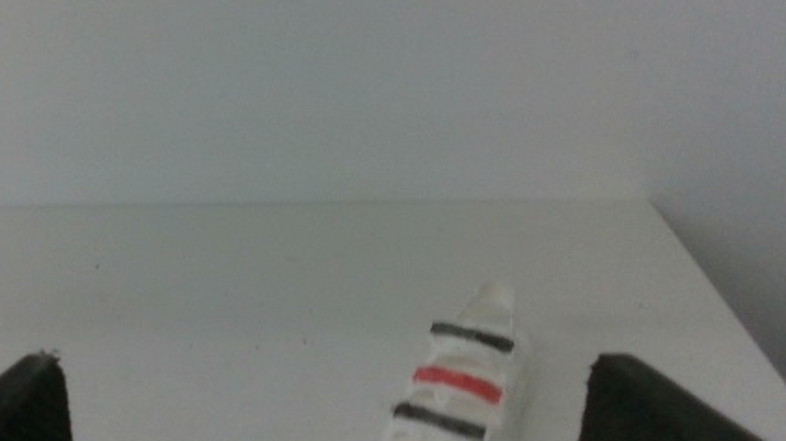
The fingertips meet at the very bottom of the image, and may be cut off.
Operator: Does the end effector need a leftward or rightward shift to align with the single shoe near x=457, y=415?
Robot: Hmm, right.
